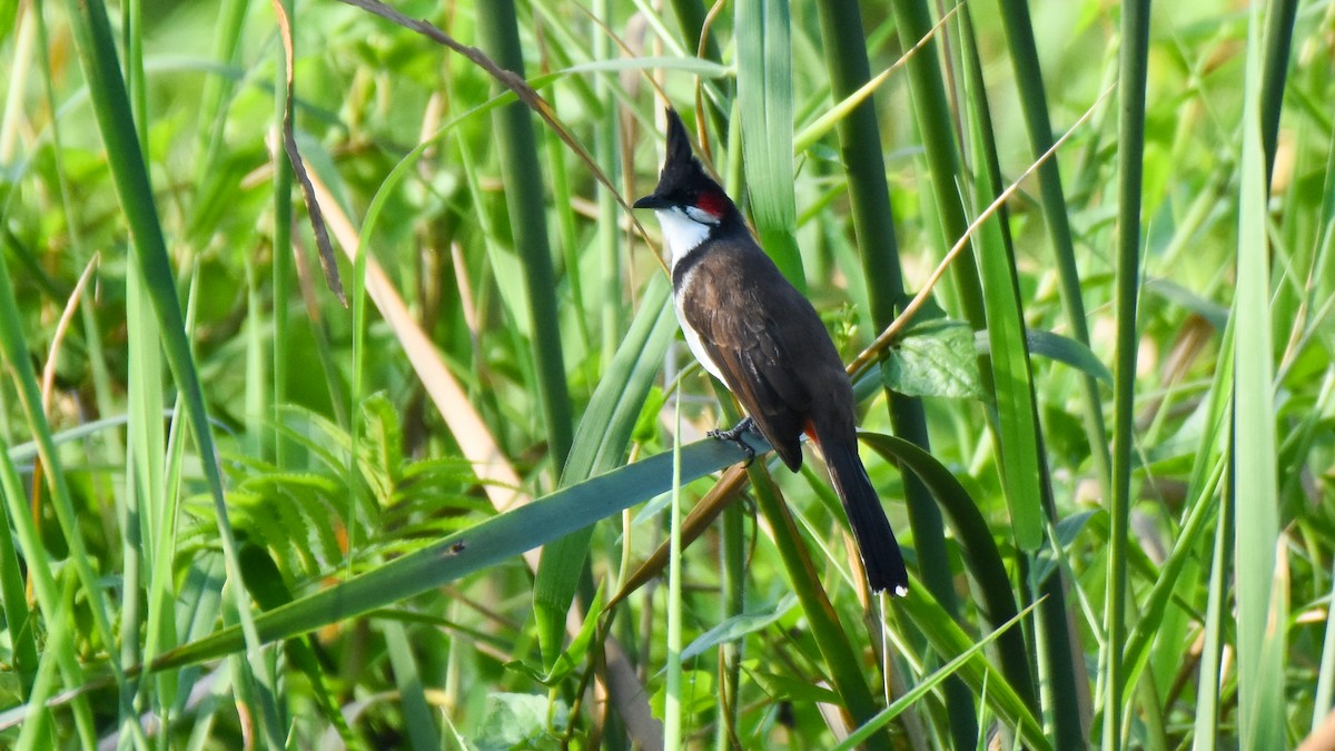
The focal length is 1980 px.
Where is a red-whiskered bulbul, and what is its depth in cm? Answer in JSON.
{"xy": [767, 343], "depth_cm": 80.0}
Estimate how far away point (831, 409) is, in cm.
74.8
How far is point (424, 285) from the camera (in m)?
1.090
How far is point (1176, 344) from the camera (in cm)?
104.8
